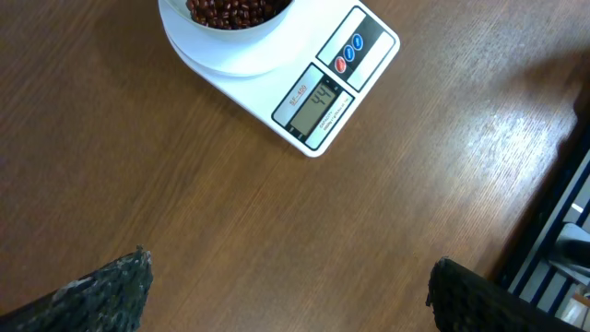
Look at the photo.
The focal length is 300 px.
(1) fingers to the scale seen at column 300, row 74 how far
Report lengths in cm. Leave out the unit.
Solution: 22.8
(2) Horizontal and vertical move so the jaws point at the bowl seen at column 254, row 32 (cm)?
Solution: left by 3.2, up by 6.3
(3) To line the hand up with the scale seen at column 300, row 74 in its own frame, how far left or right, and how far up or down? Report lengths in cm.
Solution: right by 0.4, up by 2.5
